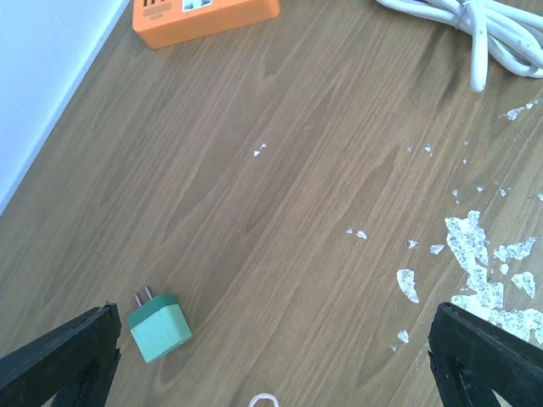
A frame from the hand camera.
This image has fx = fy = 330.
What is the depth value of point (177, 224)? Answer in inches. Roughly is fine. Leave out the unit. 13
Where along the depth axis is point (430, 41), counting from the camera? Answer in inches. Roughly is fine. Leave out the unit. 12
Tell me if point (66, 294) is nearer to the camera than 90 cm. yep
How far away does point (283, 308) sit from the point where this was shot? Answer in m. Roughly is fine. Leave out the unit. 0.28
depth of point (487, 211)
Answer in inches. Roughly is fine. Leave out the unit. 10
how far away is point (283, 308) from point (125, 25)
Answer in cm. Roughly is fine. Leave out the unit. 39
